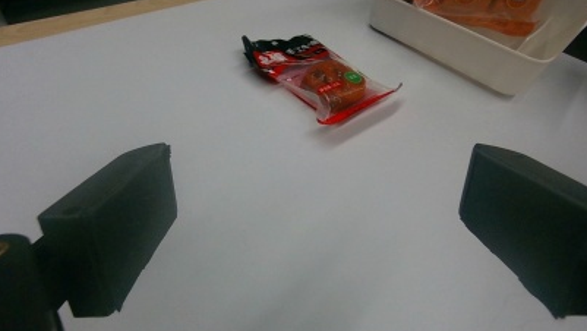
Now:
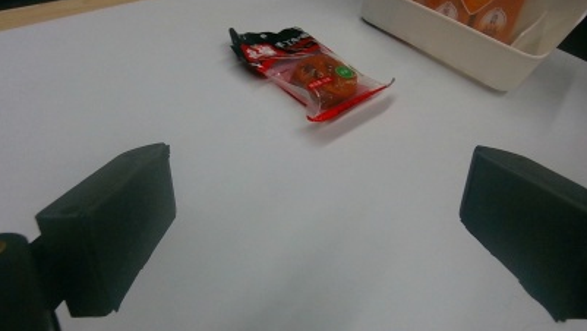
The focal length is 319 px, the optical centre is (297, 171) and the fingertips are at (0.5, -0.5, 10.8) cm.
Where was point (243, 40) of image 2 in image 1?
[255, 47]
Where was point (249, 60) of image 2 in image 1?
[261, 66]
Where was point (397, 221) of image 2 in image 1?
[403, 221]
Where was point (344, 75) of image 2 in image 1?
[353, 80]
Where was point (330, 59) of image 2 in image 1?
[339, 65]
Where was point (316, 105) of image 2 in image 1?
[326, 108]
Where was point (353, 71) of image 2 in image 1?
[361, 76]
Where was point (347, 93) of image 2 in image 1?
[356, 97]
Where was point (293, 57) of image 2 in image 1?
[303, 63]
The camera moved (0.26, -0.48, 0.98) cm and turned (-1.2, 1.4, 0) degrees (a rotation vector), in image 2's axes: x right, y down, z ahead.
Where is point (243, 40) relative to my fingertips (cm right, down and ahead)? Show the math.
Same point in image 1: (255, 47)
Lens distortion: small
Corrected for the turn = (255, 47) rotated by (1.2, -1.4, 0) degrees = (247, 39)
Shift in x = 247 - 243 = 4 px, too small to triangulate
Depth ≈ 32.4 cm
Right of the camera = (x - centre x) × depth / focal length = (243 - 297) × 32.4 / 319 = -5.5 cm
Down from the camera = (y - centre y) × depth / focal length = (40 - 171) × 32.4 / 319 = -13.3 cm
From the fingertips = (right, down, depth) - fingertips = (-5.5, -13.3, 32.4) - (0.5, -0.5, 10.8) = (-6.0, -12.8, 21.6) cm
Would closing now pinch that exact spot? no
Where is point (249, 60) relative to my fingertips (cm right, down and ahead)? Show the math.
Same point in image 1: (261, 66)
Lens distortion: small
Corrected for the turn = (261, 66) rotated by (1.2, -1.4, 0) degrees = (253, 58)
Shift in x = 253 - 249 = 4 px, too small to triangulate
Depth ≈ 30.2 cm
Right of the camera = (x - centre x) × depth / focal length = (249 - 297) × 30.2 / 319 = -4.5 cm
Down from the camera = (y - centre y) × depth / focal length = (60 - 171) × 30.2 / 319 = -10.5 cm
From the fingertips = (right, down, depth) - fingertips = (-4.5, -10.5, 30.2) - (0.5, -0.5, 10.8) = (-5.0, -10.0, 19.4) cm
Would closing now pinch that exact spot? no
